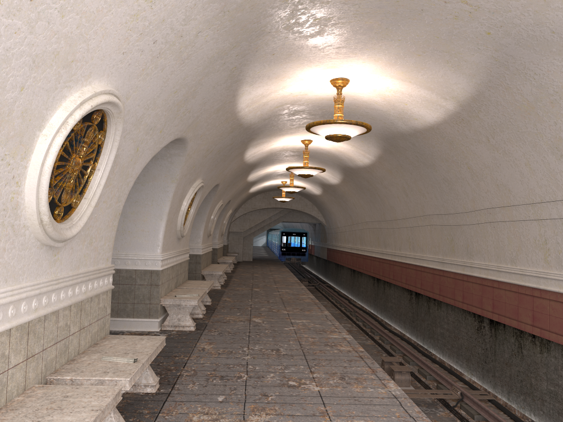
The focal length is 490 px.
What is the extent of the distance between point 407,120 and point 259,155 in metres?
5.39

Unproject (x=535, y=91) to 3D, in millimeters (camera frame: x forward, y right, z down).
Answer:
(5513, 2875, -1352)

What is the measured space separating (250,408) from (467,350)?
6.34 m

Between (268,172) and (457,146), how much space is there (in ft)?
34.2

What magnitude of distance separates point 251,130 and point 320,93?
6.10 ft

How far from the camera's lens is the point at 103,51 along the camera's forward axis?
3188mm

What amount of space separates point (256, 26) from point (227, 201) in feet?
43.6

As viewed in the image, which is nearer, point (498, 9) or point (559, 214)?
point (498, 9)

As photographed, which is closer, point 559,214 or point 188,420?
point 188,420

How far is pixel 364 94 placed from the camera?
26.4 feet

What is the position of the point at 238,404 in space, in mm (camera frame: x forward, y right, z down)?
(4584, -401, 1822)

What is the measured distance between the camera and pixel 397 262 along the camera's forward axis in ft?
45.7

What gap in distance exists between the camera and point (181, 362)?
5.97 m

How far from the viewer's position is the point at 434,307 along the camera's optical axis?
11.3m

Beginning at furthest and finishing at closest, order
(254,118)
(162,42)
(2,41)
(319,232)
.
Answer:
(319,232) > (254,118) > (162,42) > (2,41)

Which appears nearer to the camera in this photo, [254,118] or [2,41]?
[2,41]

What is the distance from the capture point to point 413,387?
901 cm

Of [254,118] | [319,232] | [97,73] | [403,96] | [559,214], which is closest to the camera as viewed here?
[97,73]

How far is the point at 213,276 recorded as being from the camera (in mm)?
13972

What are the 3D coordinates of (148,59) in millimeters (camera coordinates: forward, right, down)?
(3862, -1056, -1200)

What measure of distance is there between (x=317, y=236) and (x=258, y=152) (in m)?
19.9

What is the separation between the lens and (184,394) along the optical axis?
15.8 ft

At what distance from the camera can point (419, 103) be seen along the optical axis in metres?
7.62
